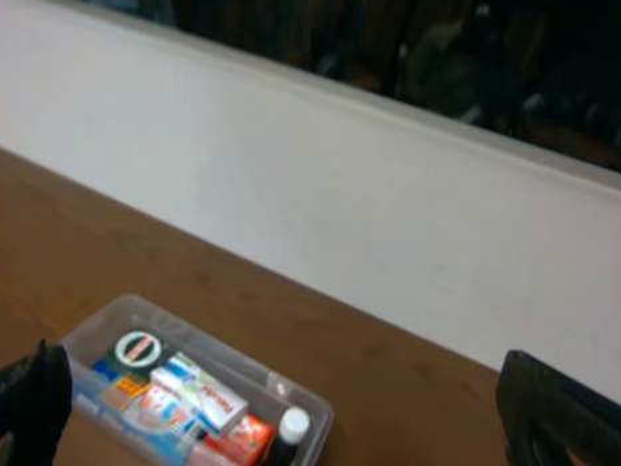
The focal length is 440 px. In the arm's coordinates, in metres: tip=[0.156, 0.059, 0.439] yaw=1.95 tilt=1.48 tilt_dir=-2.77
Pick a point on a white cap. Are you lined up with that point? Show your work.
White cap: at (294, 423)
Spot straight below the gripper: below the picture
Error right in the picture ≈ 0.068 m
Error up in the picture ≈ 0.235 m
Picture right, in the arm's axes = (cos(yaw), sin(yaw)) = (cos(1.95), sin(1.95)) = (-0.370, 0.929)
Picture up, in the arm's axes = (-sin(yaw), cos(yaw)) = (-0.929, -0.370)
Move = error right · picture right + error up · picture up = 0.068 · (-0.370, 0.929) + 0.235 · (-0.929, -0.370) = (-0.243, -0.024) m
Target = tip + move = (0.156, 0.059) + (-0.243, -0.024) = (-0.087, 0.035) m
Distance to move = √((-0.243)² + (-0.024)²) = 0.244 m
Lined up (within 0.02 m)? 0.244 ≥ 0.02, so no
